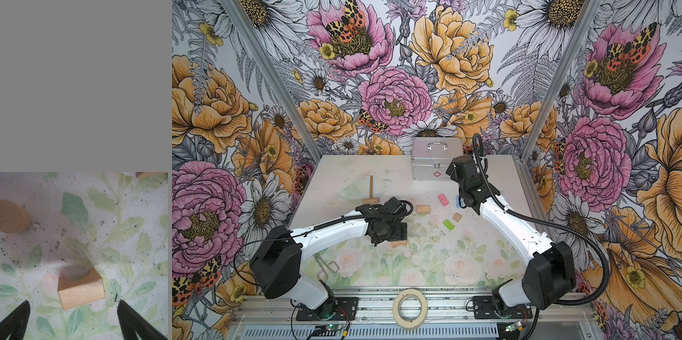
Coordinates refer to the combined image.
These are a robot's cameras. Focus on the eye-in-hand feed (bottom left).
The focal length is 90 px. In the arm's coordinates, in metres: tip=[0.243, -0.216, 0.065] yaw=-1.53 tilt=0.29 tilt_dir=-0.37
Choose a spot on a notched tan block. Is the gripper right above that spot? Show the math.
Notched tan block: at (80, 292)
Where the gripper would land: (71, 292)
Gap right in the picture ≈ 0.012 m
Gap up in the picture ≈ -0.001 m
Picture right, in the arm's axes = (cos(yaw), sin(yaw)) = (cos(-1.53), sin(-1.53)) = (0.041, -0.999)
Picture up, in the arm's axes = (-sin(yaw), cos(yaw)) = (0.999, 0.041)
Move = gap right * picture right + gap up * picture up = 0.012 * (0.041, -0.999) + (-0.001) * (0.999, 0.041) = (-0.001, -0.012) m
Target = tip + move = (0.243, -0.216) + (-0.001, -0.012) = (0.242, -0.228) m
Length of the move = sqrt((-0.001)^2 + (-0.012)^2) = 0.012 m
Lined up (within 0.02 m)? 0.012 < 0.02, so yes
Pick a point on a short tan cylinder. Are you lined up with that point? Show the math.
Short tan cylinder: at (10, 216)
Where the gripper would land: (71, 292)
Gap right in the picture ≈ -0.059 m
Gap up in the picture ≈ 0.082 m
Picture right, in the arm's axes = (cos(yaw), sin(yaw)) = (cos(-1.53), sin(-1.53)) = (0.041, -0.999)
Picture up, in the arm's axes = (-sin(yaw), cos(yaw)) = (0.999, 0.041)
Move = gap right * picture right + gap up * picture up = -0.059 * (0.041, -0.999) + 0.082 * (0.999, 0.041) = (0.079, 0.062) m
Target = tip + move = (0.243, -0.216) + (0.079, 0.062) = (0.322, -0.154) m
Length of the move = sqrt(0.079^2 + 0.062^2) = 0.100 m
Lined up (within 0.02 m)? 0.100 >= 0.02, so no
